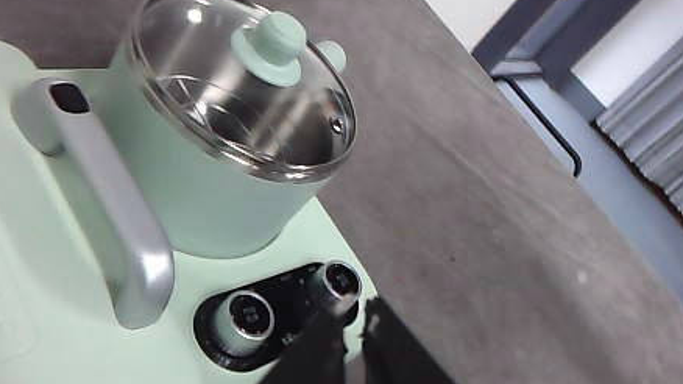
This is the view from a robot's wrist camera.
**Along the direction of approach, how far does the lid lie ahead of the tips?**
Approx. 314 millimetres.

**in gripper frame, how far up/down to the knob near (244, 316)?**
The gripper should go 158 millimetres down.

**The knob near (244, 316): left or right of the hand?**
It's left for the knob near (244, 316).

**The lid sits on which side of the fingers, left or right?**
Left, judging by the image.

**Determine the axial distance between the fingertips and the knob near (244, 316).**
About 241 millimetres, forward only.

